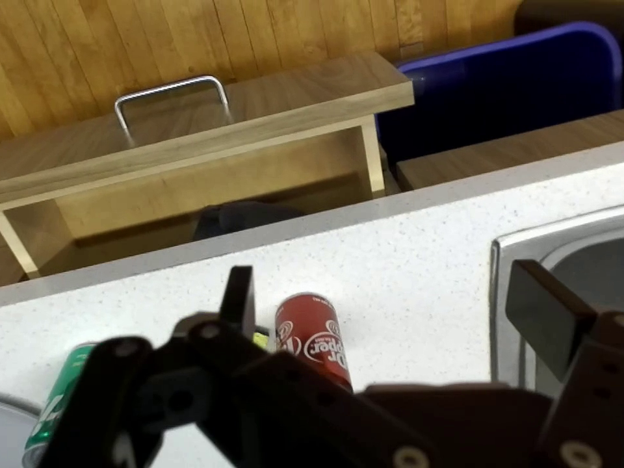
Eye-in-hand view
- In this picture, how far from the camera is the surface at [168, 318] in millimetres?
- about 433 mm
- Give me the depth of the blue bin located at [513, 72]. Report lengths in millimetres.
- about 721 mm
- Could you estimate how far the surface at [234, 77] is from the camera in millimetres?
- about 1144 mm
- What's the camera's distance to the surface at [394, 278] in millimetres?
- about 443 mm
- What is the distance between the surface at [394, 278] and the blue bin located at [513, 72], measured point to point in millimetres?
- about 453 mm
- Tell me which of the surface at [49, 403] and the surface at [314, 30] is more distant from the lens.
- the surface at [314, 30]
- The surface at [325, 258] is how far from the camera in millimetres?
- about 423 mm
